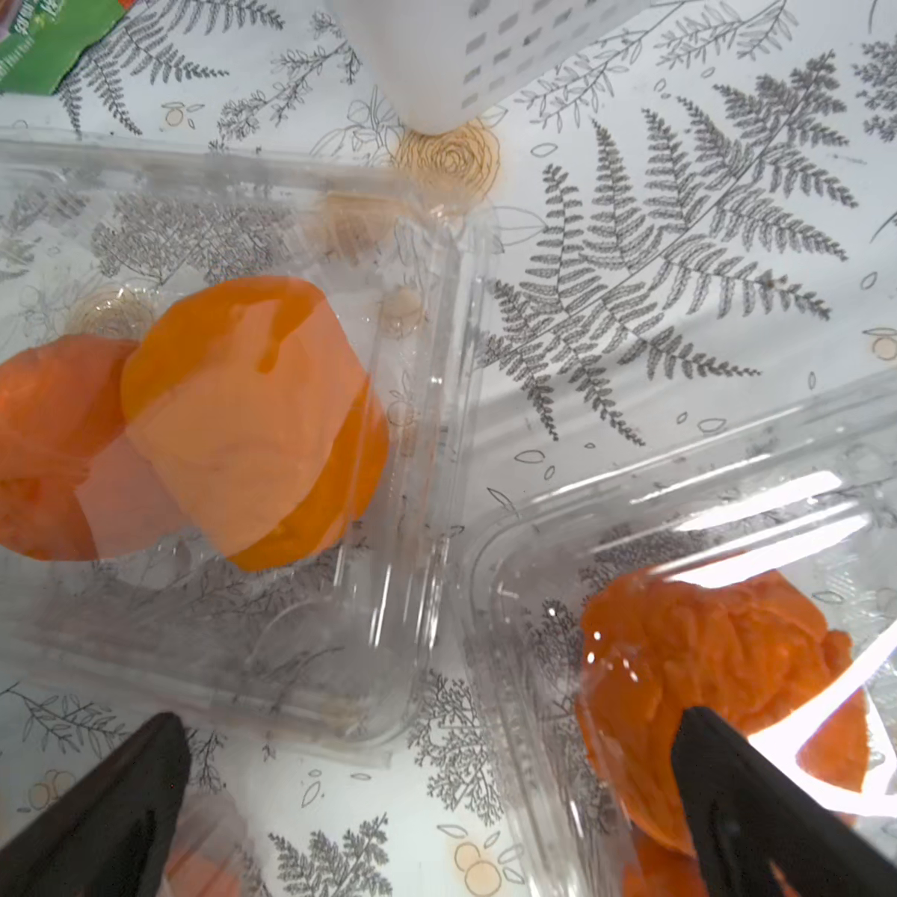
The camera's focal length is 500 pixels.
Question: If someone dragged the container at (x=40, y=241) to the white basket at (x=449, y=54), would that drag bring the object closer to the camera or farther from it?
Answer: closer

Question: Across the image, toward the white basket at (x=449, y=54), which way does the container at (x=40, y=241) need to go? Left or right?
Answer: right

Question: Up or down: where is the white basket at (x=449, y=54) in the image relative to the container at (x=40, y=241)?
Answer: up

